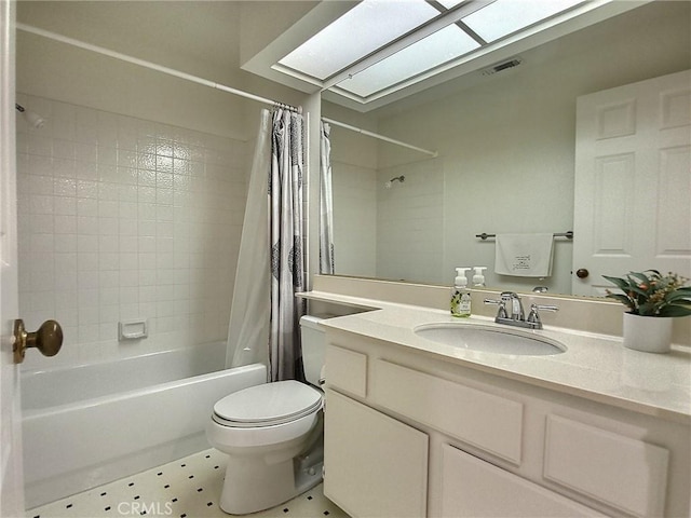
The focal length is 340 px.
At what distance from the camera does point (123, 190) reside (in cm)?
219

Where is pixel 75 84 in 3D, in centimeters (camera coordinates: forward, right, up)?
(200, -158, 102)

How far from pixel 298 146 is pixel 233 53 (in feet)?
3.61

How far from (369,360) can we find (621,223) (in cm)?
93

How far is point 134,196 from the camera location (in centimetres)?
223

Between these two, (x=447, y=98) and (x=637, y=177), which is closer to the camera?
(x=637, y=177)

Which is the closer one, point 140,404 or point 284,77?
point 140,404

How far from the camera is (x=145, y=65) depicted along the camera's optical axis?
5.19 feet

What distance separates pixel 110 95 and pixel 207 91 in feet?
2.05

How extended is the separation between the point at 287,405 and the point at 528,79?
164cm

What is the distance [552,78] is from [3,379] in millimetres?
1704

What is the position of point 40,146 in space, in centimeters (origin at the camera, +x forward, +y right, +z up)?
(191, -171, 63)

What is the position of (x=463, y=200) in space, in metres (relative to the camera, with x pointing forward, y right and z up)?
(1.53, 0.53, 0.26)

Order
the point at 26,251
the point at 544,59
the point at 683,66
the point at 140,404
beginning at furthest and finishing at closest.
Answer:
the point at 26,251 > the point at 140,404 > the point at 544,59 > the point at 683,66

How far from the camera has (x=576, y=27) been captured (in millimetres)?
1230

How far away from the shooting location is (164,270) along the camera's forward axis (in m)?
2.36

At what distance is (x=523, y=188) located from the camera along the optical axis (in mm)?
1354

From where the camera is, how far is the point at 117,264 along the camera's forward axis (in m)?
2.18

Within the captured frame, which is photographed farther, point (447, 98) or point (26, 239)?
point (26, 239)

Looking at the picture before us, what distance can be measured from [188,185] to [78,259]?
32.4 inches

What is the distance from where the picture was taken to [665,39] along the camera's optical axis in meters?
1.04

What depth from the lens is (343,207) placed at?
2.03 m

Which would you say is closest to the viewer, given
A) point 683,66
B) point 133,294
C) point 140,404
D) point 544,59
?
point 683,66
